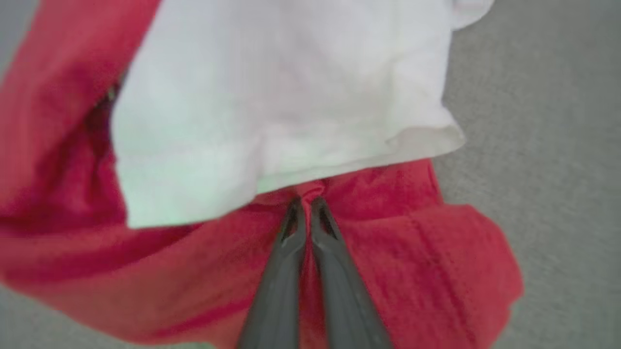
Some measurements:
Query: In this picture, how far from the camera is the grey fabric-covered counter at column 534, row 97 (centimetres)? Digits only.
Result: 12.1
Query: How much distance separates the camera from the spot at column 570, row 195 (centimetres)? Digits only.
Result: 11.1
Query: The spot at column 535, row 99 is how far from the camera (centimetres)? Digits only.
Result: 12.1
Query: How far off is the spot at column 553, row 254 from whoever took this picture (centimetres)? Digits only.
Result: 10.5
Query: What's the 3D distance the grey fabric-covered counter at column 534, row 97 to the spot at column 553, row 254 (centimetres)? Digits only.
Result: 8.1
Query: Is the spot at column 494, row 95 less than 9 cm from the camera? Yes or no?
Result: no
